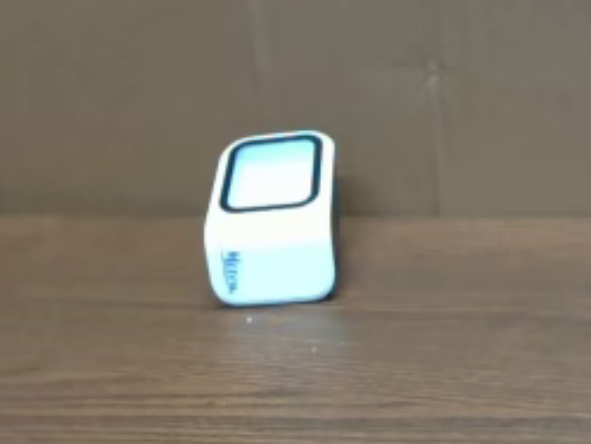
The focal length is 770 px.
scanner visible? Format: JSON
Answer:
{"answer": true}
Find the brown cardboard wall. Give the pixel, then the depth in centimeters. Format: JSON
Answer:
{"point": [494, 3], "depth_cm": 56.7}
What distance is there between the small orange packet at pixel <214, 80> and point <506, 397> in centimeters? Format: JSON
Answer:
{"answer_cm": null}
